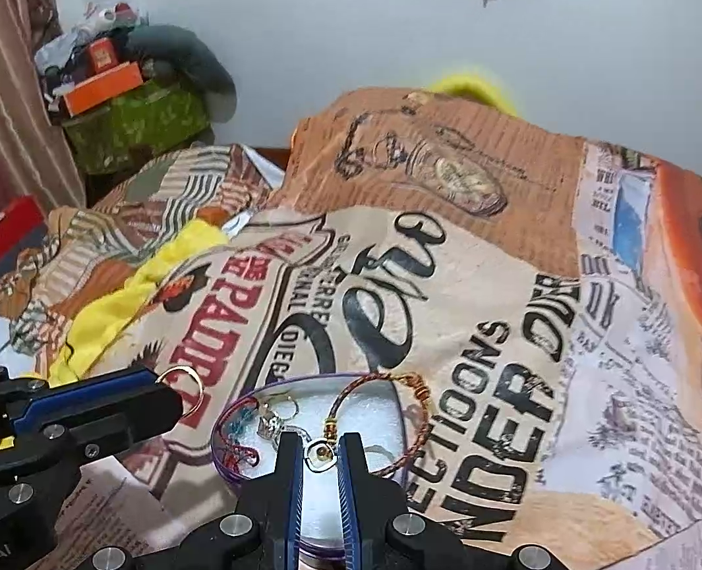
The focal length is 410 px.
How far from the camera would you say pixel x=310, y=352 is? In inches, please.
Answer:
10.0 inches.
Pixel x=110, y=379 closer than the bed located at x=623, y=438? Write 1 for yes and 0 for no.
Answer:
1
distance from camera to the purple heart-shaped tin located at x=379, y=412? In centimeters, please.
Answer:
20.3 centimeters.
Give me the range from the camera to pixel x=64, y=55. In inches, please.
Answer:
45.6 inches.
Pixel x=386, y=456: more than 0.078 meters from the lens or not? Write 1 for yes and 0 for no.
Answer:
1
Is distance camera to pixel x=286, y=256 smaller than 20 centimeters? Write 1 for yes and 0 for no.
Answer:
0
